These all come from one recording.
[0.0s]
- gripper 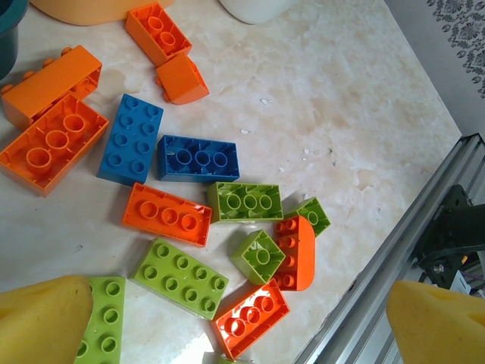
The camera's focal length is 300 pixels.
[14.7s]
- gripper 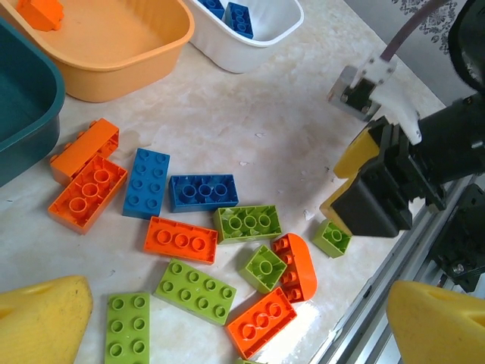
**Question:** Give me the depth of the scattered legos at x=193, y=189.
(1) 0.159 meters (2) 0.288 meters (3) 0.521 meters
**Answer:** (2) 0.288 meters

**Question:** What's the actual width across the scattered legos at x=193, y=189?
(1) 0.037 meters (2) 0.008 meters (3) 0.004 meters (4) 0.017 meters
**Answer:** (1) 0.037 meters

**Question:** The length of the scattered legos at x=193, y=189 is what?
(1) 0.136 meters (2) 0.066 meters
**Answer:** (2) 0.066 meters

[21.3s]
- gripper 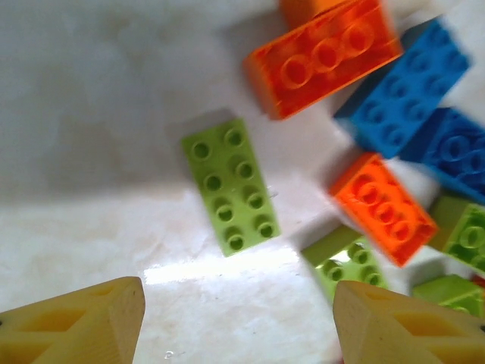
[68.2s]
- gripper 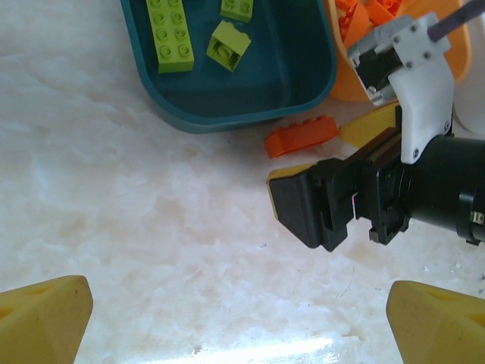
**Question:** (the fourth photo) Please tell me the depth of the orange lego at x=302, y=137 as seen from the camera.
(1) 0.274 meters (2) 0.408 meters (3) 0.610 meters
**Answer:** (1) 0.274 meters

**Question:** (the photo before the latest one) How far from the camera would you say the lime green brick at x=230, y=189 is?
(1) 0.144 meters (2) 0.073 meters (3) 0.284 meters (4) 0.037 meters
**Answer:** (1) 0.144 meters

